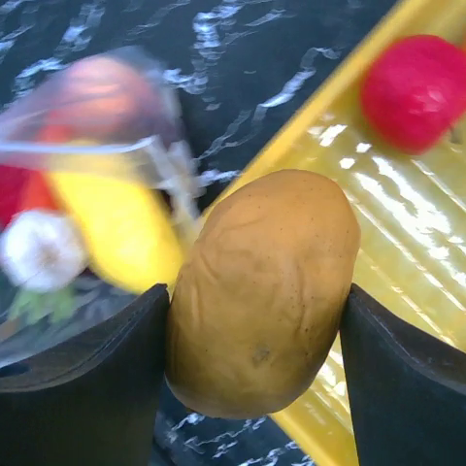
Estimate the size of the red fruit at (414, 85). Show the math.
Actual size ~ 6.7 cm
Opposite edges: (382, 53), (452, 124)
Size in the image = sqrt((452 - 382)**2 + (124 - 53)**2) = 100 px
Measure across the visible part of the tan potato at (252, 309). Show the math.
Actual size ~ 7.7 cm
Opposite edges: (222, 418), (293, 170)
Size in the image = sqrt((293 - 222)**2 + (418 - 170)**2) = 258 px
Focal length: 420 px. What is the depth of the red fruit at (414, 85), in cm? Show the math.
Depth = focal length * actual size / size in the image = 420 * 6.7 / 100 = 28.1 cm
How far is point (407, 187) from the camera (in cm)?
34.3
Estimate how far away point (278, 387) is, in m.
0.113
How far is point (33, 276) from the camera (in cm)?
25.1
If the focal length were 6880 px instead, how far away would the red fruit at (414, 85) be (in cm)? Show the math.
Depth = focal length * actual size / size in the image = 6880 * 6.7 / 100 = 461.0 cm
